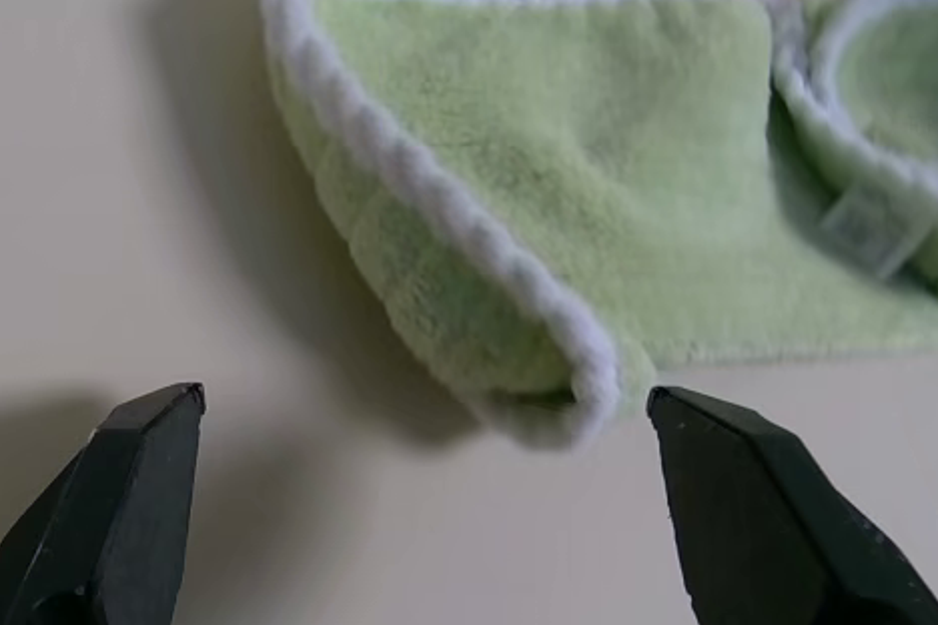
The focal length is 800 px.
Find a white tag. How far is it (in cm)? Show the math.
Location: (880, 235)
Endpoints: (838, 200), (912, 255)
Size in the image = √((912 − 838)² + (255 − 200)²) = 92 px
Actual size ≈ 2.5 cm
Distance from the camera = focal length × actual size / size in the image = 800 × 2.5 / 92 = 21.7 cm
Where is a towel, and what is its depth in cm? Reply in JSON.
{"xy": [572, 189], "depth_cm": 17.9}
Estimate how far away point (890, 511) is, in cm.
21.9
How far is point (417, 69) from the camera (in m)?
0.178
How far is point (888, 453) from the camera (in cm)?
22.7
